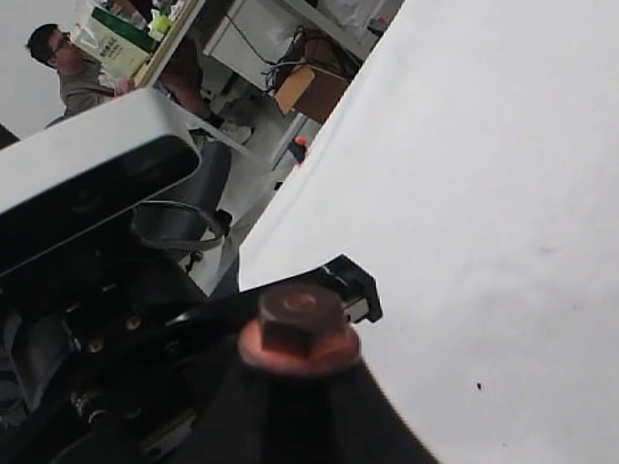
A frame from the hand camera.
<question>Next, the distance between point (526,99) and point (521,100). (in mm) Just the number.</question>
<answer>4</answer>
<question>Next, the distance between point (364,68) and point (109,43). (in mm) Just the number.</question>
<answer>2361</answer>
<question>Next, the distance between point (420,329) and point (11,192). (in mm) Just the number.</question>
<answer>295</answer>
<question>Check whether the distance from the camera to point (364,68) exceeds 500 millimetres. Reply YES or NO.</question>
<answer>YES</answer>
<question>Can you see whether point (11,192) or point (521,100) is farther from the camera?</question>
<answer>point (521,100)</answer>
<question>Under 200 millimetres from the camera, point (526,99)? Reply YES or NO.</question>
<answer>NO</answer>
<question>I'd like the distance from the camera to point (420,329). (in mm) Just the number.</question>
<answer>412</answer>
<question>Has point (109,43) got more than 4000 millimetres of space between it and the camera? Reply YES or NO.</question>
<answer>NO</answer>
